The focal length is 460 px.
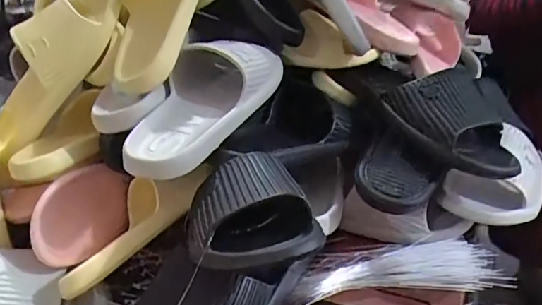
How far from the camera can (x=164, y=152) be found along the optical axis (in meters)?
0.456

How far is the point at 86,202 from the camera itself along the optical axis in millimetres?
551

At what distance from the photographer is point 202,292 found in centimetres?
42.6

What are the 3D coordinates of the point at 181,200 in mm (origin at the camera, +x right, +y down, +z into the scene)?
(-94, 50, 491)

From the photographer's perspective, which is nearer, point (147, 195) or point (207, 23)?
point (147, 195)

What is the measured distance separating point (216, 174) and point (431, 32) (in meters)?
0.550

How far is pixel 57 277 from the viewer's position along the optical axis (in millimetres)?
506

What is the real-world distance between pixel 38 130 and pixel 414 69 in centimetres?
55.2

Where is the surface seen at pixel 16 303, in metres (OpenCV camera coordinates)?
(-0.263, 0.156, 0.481)

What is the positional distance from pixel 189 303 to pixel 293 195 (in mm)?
140

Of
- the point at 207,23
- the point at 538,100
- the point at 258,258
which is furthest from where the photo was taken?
the point at 538,100

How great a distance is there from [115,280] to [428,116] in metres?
0.404

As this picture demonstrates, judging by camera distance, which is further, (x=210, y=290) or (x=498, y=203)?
(x=498, y=203)

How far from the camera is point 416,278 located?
1.603 feet

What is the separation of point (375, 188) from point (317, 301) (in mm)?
131

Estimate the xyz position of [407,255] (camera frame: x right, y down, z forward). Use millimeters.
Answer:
(150, 113, 511)

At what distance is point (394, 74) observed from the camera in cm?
67.5

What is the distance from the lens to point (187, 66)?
555mm

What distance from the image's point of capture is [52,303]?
49.3 cm

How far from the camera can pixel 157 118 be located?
49.2 centimetres

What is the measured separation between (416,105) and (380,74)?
140 mm

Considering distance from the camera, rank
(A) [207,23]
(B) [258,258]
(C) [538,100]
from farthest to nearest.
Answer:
1. (C) [538,100]
2. (A) [207,23]
3. (B) [258,258]

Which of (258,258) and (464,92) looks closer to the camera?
(258,258)
